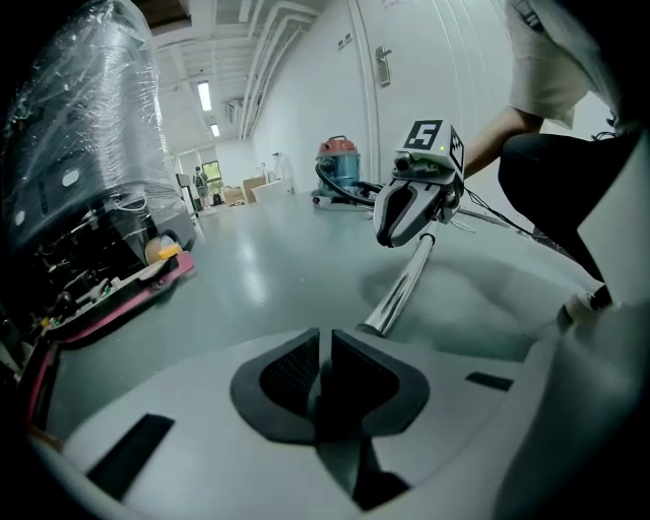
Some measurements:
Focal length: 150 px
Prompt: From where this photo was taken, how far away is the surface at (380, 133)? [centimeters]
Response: Approx. 90.7 cm.

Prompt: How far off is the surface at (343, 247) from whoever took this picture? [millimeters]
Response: Approx. 454 mm.

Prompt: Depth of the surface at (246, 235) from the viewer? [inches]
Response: Approx. 26.2 in.

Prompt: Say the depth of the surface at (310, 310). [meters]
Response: Approx. 0.258 m.

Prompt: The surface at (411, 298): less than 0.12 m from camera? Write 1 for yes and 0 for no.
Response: 0

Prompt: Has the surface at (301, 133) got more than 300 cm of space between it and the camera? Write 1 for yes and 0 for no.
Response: 0

